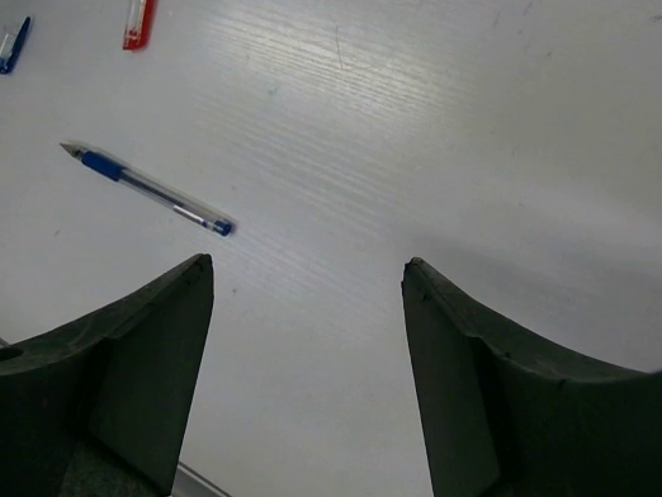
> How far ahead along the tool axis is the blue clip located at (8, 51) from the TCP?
Around 217 mm.
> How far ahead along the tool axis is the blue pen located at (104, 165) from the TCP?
Around 139 mm.
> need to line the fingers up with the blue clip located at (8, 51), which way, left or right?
Left.
